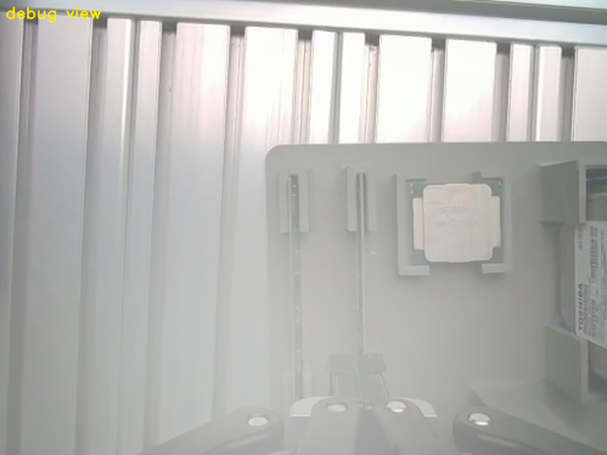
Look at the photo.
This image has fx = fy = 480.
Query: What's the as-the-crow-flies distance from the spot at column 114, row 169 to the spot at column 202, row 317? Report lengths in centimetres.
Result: It's about 10.0 cm.
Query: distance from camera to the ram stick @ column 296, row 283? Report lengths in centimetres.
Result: I'd estimate 26.5 cm.
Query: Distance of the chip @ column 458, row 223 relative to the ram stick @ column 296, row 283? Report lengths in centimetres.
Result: Around 9.6 cm, point to point.
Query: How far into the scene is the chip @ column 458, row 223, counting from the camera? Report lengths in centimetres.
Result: 26.0 cm or so.
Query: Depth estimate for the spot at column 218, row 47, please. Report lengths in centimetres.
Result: The spot at column 218, row 47 sits about 28.2 cm away.
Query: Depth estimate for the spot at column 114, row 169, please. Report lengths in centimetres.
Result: Its depth is about 28.4 cm.
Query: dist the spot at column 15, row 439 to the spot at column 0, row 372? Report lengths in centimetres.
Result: That's roughly 4.0 cm.
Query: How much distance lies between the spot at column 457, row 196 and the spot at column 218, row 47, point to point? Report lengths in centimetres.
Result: My estimate is 16.3 cm.
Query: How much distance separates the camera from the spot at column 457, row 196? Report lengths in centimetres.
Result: Its depth is about 26.0 cm.
